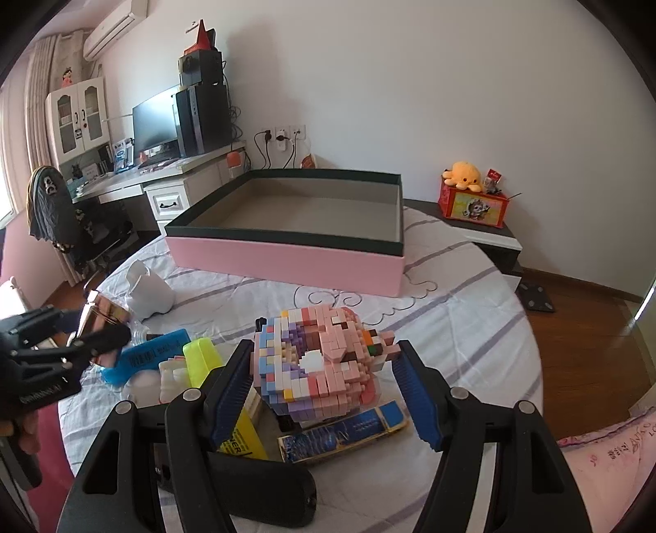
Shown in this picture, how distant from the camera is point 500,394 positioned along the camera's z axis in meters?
0.144

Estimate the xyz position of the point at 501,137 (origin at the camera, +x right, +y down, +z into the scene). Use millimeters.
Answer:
(922, -746, 908)

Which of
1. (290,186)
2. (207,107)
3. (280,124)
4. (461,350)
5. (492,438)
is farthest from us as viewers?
(280,124)

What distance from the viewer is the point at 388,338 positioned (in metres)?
0.118

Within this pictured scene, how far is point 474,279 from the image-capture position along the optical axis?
25.1cm

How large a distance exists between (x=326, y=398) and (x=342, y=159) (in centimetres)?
135.0

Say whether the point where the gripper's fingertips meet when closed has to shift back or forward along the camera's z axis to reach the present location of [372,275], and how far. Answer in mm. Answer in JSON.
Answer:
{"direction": "forward", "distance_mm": 102}

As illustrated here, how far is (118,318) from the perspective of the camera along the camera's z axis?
156 mm

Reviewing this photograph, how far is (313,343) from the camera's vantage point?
0.108 metres

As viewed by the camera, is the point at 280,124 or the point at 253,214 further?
the point at 280,124

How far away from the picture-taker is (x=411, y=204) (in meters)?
1.211

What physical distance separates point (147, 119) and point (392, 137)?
1.548 meters

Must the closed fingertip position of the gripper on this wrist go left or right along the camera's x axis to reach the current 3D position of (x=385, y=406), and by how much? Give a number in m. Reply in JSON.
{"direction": "right", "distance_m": 0.038}

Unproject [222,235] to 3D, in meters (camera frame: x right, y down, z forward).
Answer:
(-0.108, -0.049, 0.251)

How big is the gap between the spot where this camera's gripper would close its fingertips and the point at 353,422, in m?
0.052

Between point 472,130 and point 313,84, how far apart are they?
2.767 ft

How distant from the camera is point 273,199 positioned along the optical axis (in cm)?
44.6

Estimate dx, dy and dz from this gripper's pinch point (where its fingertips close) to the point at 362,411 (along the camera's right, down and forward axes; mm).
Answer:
(25, 49, 20)

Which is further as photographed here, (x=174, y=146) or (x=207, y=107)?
(x=174, y=146)

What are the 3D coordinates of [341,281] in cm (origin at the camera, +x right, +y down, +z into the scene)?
(1.8, 0.0, 24.5)

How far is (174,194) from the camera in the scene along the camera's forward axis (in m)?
0.957

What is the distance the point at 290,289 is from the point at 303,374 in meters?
0.170

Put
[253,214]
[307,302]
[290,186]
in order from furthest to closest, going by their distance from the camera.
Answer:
[290,186] → [253,214] → [307,302]

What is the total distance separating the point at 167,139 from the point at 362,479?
1768mm

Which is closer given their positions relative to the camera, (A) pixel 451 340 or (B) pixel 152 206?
(A) pixel 451 340

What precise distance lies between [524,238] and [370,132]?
3.692 feet

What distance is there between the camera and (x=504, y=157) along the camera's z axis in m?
0.966
